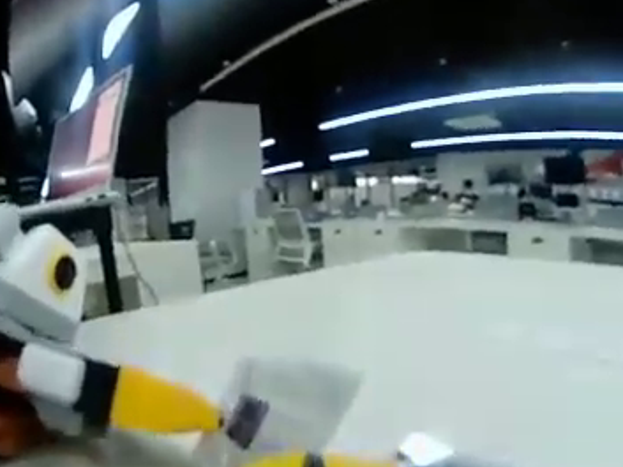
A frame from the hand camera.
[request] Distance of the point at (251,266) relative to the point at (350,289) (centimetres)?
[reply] 344.5 centimetres.
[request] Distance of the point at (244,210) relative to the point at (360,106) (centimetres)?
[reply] 252.6 centimetres.
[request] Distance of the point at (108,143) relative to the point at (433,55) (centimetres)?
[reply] 399.8 centimetres.
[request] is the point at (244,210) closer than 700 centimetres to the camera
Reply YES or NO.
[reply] YES.
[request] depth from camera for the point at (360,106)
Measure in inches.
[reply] 210.2 inches.
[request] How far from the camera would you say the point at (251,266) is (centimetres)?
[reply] 392.0 centimetres.
